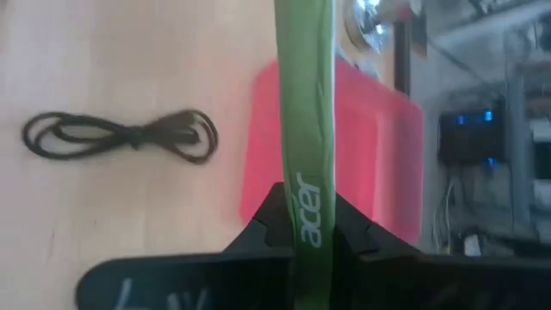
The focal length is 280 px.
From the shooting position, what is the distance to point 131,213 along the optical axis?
0.720ft

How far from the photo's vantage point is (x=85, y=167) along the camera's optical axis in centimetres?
20.2

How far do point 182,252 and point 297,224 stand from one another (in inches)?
8.05

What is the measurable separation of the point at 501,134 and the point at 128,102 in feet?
10.41

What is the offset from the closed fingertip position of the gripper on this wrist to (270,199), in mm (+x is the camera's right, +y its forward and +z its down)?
(-12, -21, -5)

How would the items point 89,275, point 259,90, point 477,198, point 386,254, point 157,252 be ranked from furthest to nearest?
point 477,198
point 259,90
point 157,252
point 386,254
point 89,275

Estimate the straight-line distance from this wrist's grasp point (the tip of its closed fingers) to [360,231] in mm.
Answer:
41

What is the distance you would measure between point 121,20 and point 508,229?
3561mm

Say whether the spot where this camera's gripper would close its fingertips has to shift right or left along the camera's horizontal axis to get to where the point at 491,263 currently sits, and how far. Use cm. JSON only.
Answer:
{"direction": "right", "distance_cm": 1.9}

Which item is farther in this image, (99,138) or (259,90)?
(259,90)

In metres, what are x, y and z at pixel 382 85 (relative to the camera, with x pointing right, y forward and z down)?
(0.127, 0.338, -0.084)

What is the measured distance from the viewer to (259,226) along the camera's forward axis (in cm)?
6.9

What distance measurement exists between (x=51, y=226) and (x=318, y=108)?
213 millimetres

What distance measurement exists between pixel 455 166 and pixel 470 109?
23.50 inches

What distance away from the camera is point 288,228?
0.229ft

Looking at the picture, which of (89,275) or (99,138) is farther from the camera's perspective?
(99,138)

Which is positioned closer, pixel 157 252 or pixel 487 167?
pixel 157 252

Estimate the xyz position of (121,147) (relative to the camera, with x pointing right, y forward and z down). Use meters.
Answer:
(-0.120, 0.217, -0.006)

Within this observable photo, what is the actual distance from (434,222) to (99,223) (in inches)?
115.69

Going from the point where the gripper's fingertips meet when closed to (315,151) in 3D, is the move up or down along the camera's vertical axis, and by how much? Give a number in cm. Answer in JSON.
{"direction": "up", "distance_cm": 2.0}

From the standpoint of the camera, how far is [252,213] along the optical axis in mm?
288

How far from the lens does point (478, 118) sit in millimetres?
2664

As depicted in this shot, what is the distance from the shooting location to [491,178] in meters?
2.72

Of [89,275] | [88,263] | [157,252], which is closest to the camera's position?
[89,275]

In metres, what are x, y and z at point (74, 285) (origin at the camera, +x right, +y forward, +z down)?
(-0.142, 0.195, 0.091)

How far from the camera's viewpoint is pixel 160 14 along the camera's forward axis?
23.8 cm

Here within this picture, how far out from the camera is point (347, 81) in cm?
32.6
